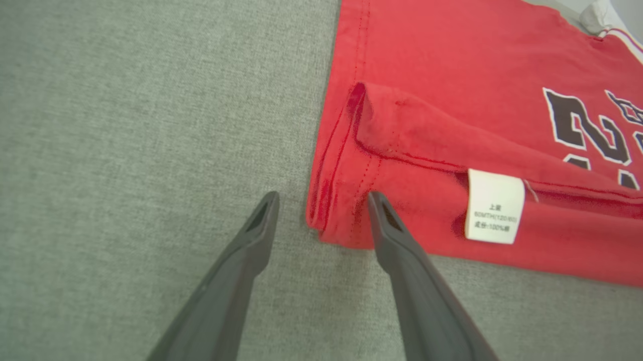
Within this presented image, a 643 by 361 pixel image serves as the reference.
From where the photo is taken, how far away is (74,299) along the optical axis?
2.96 inches

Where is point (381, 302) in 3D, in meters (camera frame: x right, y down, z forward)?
(0.025, 0.053, 0.098)

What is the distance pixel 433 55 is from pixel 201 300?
0.158 m

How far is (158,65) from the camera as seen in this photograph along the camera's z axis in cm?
10.1

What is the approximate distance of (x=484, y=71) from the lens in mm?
144

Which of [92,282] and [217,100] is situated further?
[217,100]

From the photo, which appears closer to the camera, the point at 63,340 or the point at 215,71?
the point at 63,340

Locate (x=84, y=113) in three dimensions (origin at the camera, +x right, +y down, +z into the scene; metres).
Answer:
(-0.090, -0.023, 0.090)

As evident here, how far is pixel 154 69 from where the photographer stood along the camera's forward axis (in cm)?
10.0

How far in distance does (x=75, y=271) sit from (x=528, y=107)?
0.229 meters

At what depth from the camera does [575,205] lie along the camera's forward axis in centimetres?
12.1

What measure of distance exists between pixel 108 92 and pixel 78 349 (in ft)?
0.304

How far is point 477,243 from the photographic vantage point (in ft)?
0.361

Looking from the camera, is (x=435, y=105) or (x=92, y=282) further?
(x=435, y=105)

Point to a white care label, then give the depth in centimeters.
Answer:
(495, 205), 9.9 centimeters

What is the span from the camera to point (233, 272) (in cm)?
6.8

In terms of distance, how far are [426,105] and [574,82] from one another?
0.152m

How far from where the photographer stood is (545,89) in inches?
5.94
